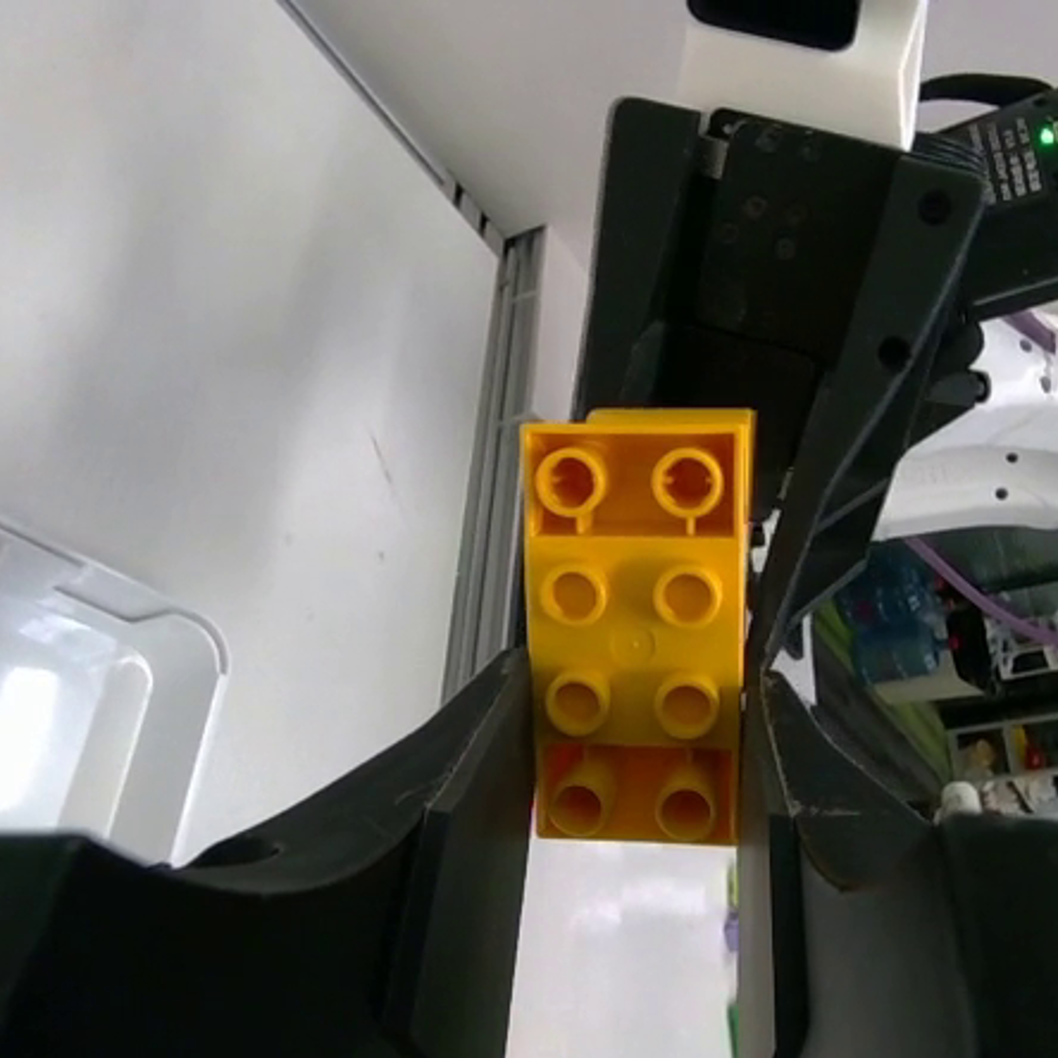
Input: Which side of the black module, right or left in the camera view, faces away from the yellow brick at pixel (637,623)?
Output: Right.
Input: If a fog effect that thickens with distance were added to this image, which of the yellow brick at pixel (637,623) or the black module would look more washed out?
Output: The black module.
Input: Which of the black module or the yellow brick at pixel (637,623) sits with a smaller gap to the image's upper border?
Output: The black module.
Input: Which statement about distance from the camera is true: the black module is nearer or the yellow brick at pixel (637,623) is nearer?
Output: The yellow brick is nearer.
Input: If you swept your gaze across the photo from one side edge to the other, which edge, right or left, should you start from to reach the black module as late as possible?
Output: Left.
